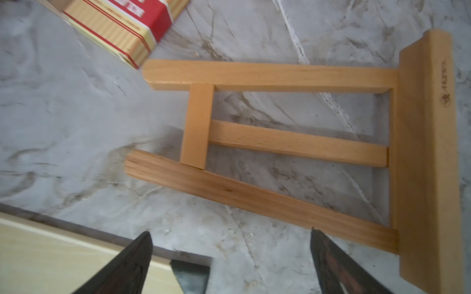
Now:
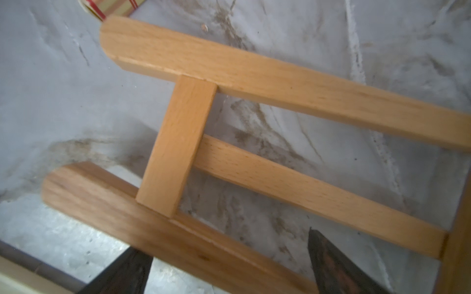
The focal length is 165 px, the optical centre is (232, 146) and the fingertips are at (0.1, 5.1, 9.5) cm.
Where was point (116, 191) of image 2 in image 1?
[167, 159]
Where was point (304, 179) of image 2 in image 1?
[282, 133]
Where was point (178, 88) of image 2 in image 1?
[192, 91]
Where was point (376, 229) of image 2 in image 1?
[339, 154]
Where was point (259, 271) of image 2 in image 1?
[266, 192]
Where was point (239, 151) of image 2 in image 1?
[236, 124]
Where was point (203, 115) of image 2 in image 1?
[210, 103]
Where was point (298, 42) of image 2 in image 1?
[259, 49]
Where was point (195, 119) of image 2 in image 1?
[206, 107]
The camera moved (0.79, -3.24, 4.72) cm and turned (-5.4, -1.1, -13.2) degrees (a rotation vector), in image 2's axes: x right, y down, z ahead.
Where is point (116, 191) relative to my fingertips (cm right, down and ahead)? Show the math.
Match in image 1: (167, 159)
Lens distortion: small
Corrected for the turn = (167, 159) rotated by (5.4, 1.1, 13.2) degrees = (171, 129)
Parallax in y = 129 - 191 = -62 px
Pixels from centre = 129 - 146 = -17 px
Depth = (focal length * move down - pixels from centre * move ahead) / parallax = (165 * (-3.24) - (-17) * 4.72) / (-62) = (-534.6 - (-80.24)) / (-62) = -454.36 / (-62) = 7.3 cm
Right of the camera = (x - centre x) * depth / focal length = (116 - 232) * 7.3 / 165 = -5.1 cm
Down from the camera = (y - centre y) * depth / focal length = (191 - 146) * 7.3 / 165 = 2.0 cm
Offset = (right, down, depth) - fingertips = (-5.1, 2.0, 7.3) - (0.1, 5.1, 9.5) = (-5.2, -3.1, -2.2) cm
Is that point where the fingertips would close? no
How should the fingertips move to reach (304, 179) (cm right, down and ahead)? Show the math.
Match in image 1: (282, 133)
Lens distortion: small
Corrected for the turn = (282, 133) rotated by (5.4, 1.1, 13.2) degrees = (289, 130)
Parallax in y = 130 - 179 = -49 px
Pixels from centre = 130 - 146 = -16 px
Depth = (focal length * move down - pixels from centre * move ahead) / parallax = (165 * (-3.24) - (-16) * 4.72) / (-49) = (-534.6 - (-75.52)) / (-49) = -459.08 / (-49) = 9.4 cm
Right of the camera = (x - centre x) * depth / focal length = (304 - 232) * 9.4 / 165 = 4.1 cm
Down from the camera = (y - centre y) * depth / focal length = (179 - 146) * 9.4 / 165 = 1.9 cm
Offset = (right, down, depth) - fingertips = (4.1, 1.9, 9.4) - (0.1, 5.1, 9.5) = (4.0, -3.2, -0.1) cm
Is that point where the fingertips would close? no
